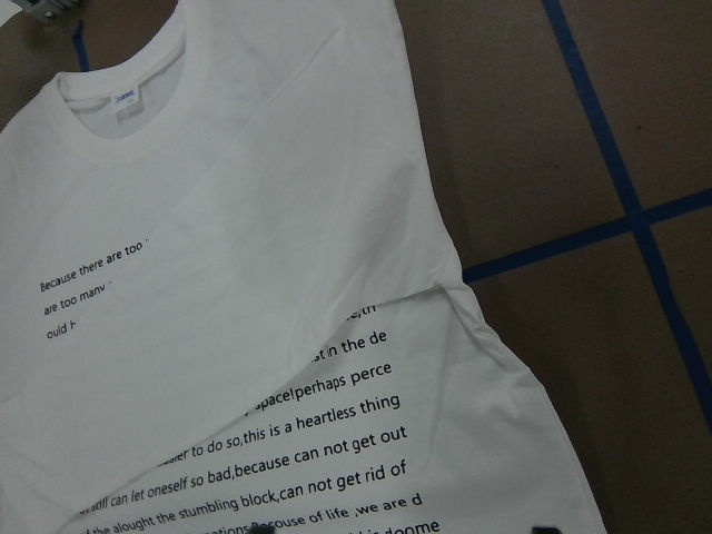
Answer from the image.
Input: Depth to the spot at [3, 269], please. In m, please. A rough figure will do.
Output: The depth is 0.51 meters.
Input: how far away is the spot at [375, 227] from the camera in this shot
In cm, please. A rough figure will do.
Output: It's roughly 37 centimeters from the lens.
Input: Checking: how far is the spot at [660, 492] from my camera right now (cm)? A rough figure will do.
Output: I'd estimate 31 centimeters.
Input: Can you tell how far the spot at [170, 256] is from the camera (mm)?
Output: Depth: 440 millimeters.
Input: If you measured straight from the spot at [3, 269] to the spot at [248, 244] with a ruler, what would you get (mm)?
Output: Around 277 millimeters.
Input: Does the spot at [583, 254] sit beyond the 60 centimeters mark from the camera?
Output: no
